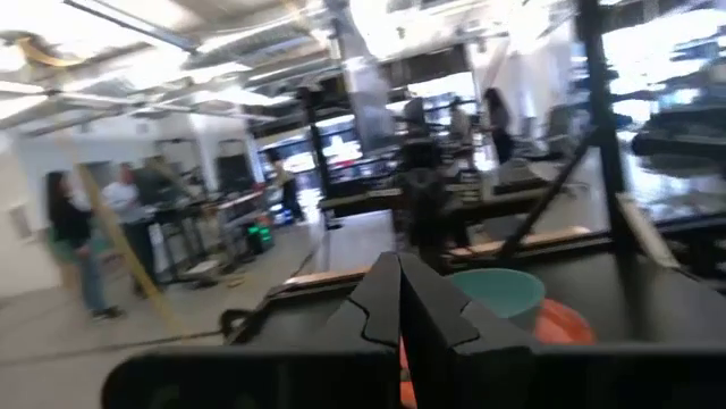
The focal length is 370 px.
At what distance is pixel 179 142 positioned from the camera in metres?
5.167

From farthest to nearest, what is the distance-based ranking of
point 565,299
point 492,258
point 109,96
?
point 109,96, point 492,258, point 565,299

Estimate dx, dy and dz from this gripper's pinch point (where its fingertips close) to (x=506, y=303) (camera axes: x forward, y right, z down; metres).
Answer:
(0.383, 0.179, 0.110)

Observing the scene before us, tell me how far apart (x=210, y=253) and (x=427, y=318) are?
17.053 feet

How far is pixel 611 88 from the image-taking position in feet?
2.080

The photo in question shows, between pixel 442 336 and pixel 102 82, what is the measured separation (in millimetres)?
5318

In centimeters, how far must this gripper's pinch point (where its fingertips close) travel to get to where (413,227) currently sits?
64.8

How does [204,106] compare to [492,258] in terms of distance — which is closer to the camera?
[492,258]

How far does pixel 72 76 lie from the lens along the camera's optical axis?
161.69 inches

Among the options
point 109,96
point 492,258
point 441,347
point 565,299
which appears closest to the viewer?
point 441,347

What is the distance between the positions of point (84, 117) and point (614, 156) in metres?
6.207

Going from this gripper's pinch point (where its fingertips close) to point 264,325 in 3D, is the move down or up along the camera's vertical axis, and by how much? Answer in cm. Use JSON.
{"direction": "down", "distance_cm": 21.2}

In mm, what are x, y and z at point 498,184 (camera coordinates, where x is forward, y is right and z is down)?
(1160, 420, -74)

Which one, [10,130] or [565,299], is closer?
[565,299]

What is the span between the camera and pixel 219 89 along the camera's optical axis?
5.225 metres

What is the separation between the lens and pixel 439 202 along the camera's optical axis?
0.562 m

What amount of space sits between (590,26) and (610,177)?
0.269 m

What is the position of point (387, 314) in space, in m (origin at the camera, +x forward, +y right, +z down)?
(0.069, 0.004, 0.020)

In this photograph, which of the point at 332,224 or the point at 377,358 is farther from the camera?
the point at 332,224

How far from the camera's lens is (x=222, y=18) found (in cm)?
395.9

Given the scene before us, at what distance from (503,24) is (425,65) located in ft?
3.455

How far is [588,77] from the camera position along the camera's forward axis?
0.663 m

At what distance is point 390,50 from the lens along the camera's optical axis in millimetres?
4826

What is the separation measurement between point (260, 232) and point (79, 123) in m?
2.880

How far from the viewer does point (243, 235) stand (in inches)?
195.44

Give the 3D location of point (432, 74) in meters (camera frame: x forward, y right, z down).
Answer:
(4.868, 0.888, -1.774)

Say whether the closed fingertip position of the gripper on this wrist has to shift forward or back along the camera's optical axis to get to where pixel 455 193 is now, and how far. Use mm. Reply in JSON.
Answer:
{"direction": "forward", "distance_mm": 483}
